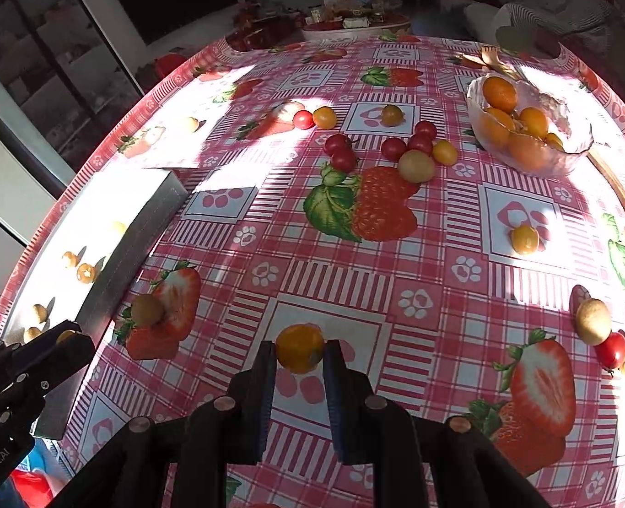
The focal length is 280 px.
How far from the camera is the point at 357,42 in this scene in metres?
0.437

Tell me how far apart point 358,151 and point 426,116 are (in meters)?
0.092

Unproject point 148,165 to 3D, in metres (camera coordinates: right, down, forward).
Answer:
(-0.227, -0.129, 0.334)

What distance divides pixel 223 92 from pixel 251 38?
9.474 ft

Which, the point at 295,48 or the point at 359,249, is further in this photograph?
the point at 295,48

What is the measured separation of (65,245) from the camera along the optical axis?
282mm

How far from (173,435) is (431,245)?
0.543ft

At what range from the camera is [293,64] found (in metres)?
0.419

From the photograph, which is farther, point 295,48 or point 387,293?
point 295,48

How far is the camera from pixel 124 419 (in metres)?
0.142

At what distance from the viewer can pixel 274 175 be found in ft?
0.784

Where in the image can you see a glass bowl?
(579,143)

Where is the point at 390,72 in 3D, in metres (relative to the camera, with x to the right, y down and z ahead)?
(0.111, -0.254, 0.323)

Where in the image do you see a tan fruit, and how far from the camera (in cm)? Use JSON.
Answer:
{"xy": [147, 310], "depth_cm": 17.0}

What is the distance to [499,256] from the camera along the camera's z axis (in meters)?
0.150

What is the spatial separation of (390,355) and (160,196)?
8.89 inches

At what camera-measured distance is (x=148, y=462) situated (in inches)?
1.84

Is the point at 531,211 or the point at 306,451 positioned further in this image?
the point at 531,211

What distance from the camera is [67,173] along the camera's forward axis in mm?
962
